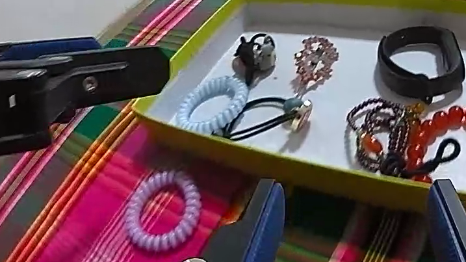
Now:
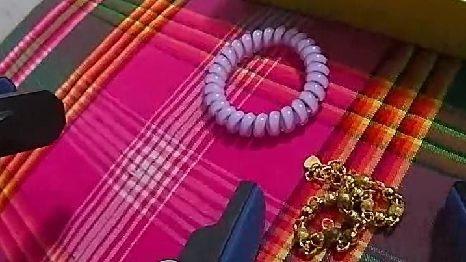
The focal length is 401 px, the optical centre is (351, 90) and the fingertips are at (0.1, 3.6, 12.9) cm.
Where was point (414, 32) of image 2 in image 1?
[255, 170]
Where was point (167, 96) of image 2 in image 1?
[107, 221]
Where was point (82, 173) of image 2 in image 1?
out of view
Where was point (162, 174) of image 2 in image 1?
out of view
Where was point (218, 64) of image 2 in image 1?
[134, 201]
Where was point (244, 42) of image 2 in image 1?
[149, 183]
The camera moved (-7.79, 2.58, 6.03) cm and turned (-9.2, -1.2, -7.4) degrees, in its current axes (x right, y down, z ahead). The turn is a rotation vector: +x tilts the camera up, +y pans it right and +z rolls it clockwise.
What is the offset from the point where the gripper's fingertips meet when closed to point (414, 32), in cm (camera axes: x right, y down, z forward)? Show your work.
In image 1: (255, 170)
Lens distortion: small
Corrected for the turn = (255, 170) rotated by (9.2, 1.2, 7.4) degrees = (260, 92)
Shift in x = 260 - 414 = -154 px
Pixels from centre = 260 - 351 = -91 px
Depth = (focal length * move right - pixels from centre * move ahead) / shift = (401 * (-7.79) - (-91) * 6.03) / (-154) = (-3123.79 - (-548.73)) / (-154) = -2575.06 / (-154) = 16.7 cm
Right of the camera = (x - centre x) * depth / focal length = (414 - 351) * 16.7 / 401 = 2.6 cm
Down from the camera = (y - centre y) * depth / focal length = (32 - 90) * 16.7 / 401 = -2.4 cm
From the fingertips = (right, down, depth) - fingertips = (2.6, -2.4, 16.7) - (0.1, 3.6, 12.9) = (2.5, -6.0, 3.8) cm
Between the fingers? no
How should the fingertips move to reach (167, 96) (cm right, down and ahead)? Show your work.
In image 1: (107, 221)
Lens distortion: too large to triangulate
Estimated depth ≈ 16.2 cm
Right of the camera ≈ -8.1 cm
Down from the camera ≈ 0.3 cm
From the fingertips = (right, down, depth) - fingertips = (-8.1, 0.3, 16.2) - (0.1, 3.6, 12.9) = (-8.2, -3.3, 3.3) cm
Between the fingers? no
